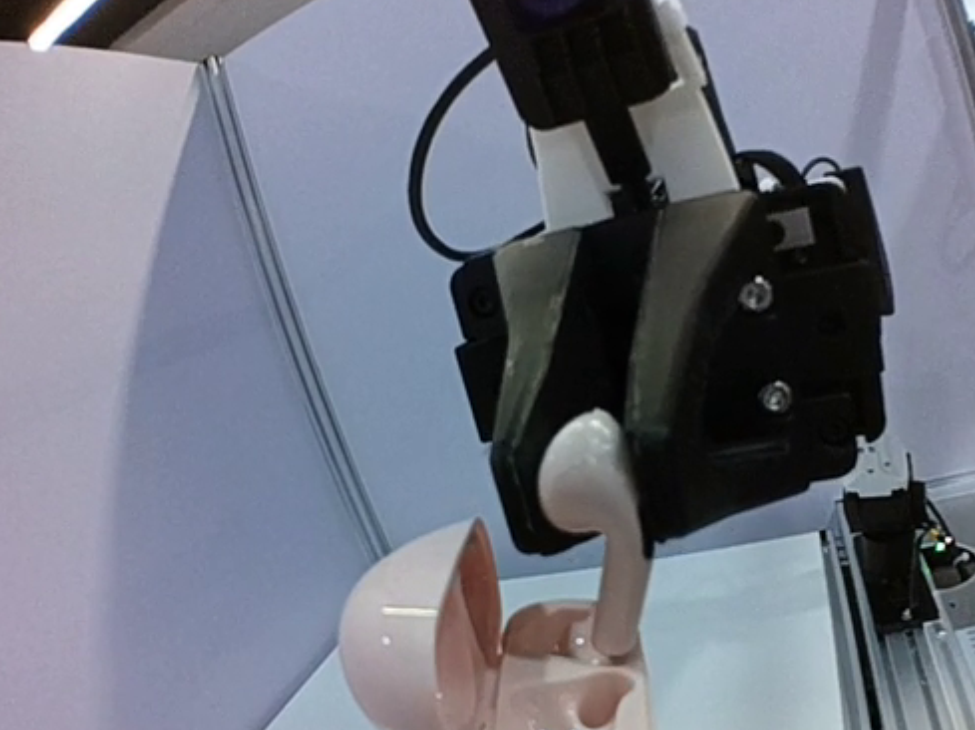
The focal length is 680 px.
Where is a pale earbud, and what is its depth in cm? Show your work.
Location: (587, 493)
Edge pixels: (572, 420), (621, 654)
Size in the image = sqrt((621 - 572)^2 + (654 - 420)^2) = 239 px
Physical size: about 3.1 cm
Depth = focal length * physical size / size in the image = 680 * 3.1 / 239 = 8.8 cm
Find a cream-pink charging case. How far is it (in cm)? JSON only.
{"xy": [449, 687], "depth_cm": 7.2}
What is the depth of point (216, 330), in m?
0.867
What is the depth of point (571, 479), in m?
0.082
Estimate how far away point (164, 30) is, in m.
2.290
